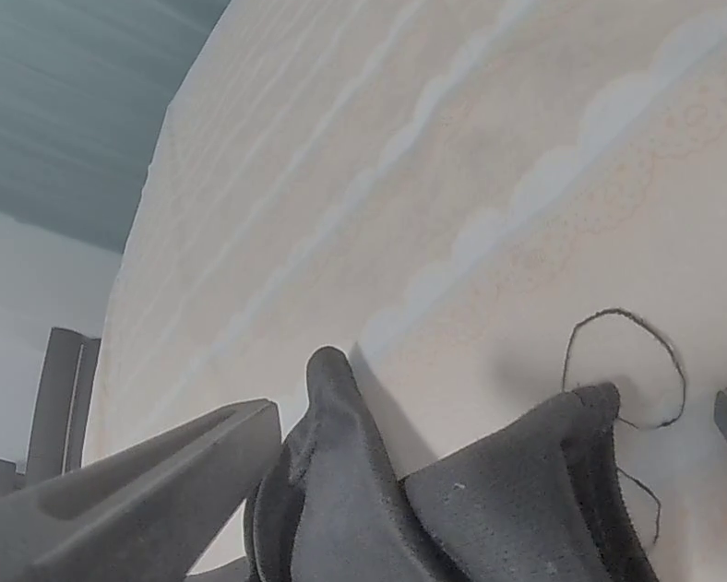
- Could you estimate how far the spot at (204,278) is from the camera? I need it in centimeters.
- 42.0 centimeters from the camera.
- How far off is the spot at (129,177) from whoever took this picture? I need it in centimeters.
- 212.3 centimeters, roughly.
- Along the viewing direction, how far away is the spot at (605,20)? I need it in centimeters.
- The spot at (605,20) sits about 12.0 centimeters away.
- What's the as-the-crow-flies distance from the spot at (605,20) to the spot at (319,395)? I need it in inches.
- Best guess: 6.9 inches.
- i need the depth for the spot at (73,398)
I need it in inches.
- About 81.8 inches.
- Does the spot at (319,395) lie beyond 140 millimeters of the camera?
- Yes
